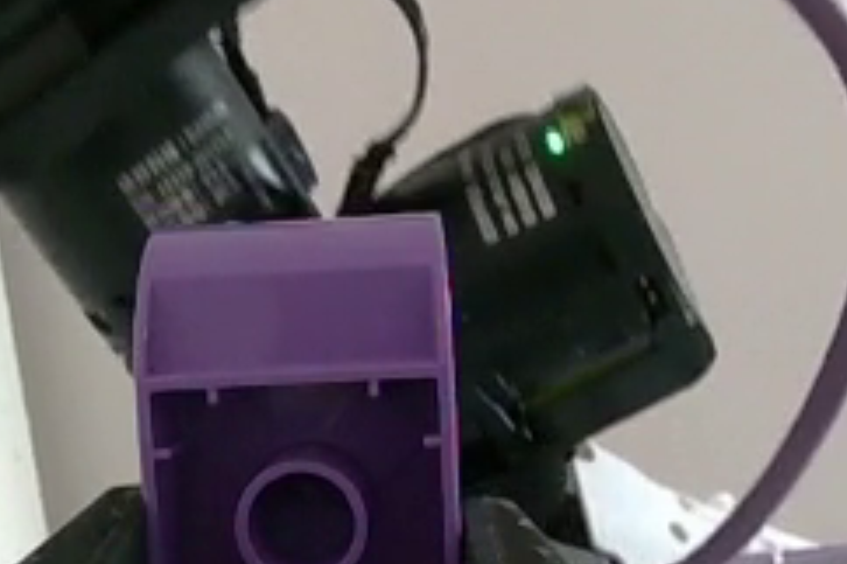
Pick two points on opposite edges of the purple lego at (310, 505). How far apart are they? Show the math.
True size ≈ 3.1 cm
Endpoints: (149, 514), (457, 497)
Apparent size = √((457 - 149)² + (514 - 497)²) = 308 px
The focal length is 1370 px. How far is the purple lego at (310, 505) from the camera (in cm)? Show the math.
Distance = focal length × true size / apparent size = 1370 × 3.1 / 308 = 13.8 cm
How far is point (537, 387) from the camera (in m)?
0.310
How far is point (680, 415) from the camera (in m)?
0.873
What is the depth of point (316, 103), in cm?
84.0
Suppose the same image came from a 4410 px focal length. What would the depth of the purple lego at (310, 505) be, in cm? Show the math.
Distance = focal length × true size / apparent size = 4410 × 3.1 / 308 = 44.4 cm
